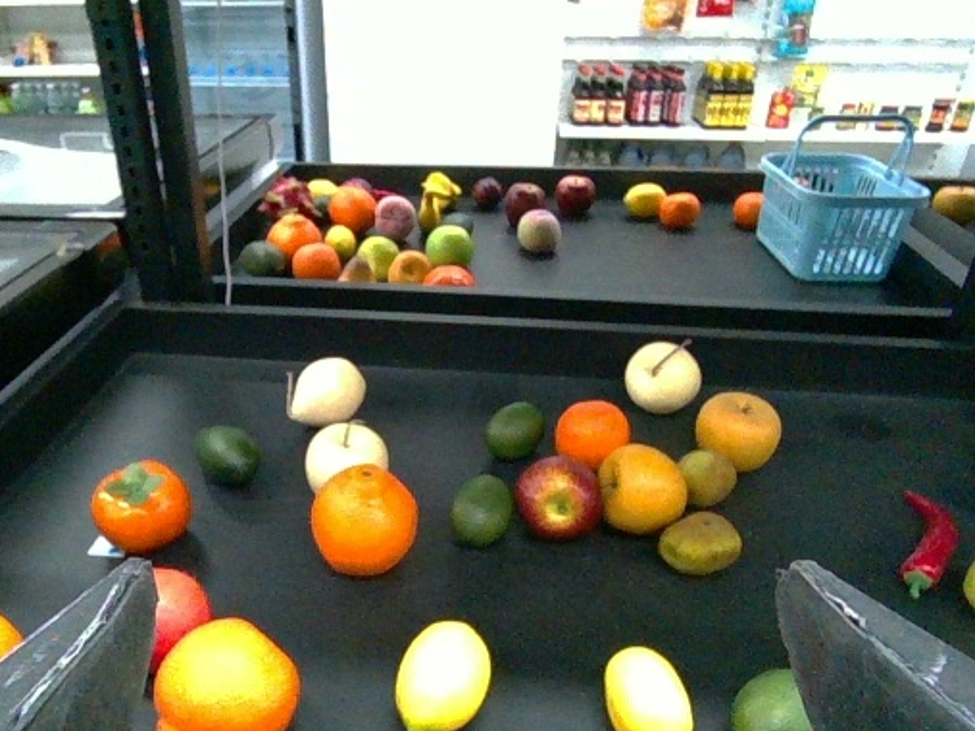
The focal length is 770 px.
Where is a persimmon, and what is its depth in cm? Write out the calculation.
Position in the image: (141, 504)
Opposite edges: (98, 529), (184, 486)
Apparent span = sqrt((184 - 98)**2 + (529 - 486)**2) = 96 px
Physical span ~ 8.7 cm
Depth = focal length * physical span / apparent span = 770 * 8.7 / 96 = 69.8 cm
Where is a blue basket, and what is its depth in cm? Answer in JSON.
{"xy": [841, 206], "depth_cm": 146.0}
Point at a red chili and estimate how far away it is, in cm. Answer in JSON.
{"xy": [929, 539], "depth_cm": 75.6}
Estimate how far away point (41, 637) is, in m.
0.080
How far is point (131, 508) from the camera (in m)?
0.708
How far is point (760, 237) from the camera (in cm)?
173.1
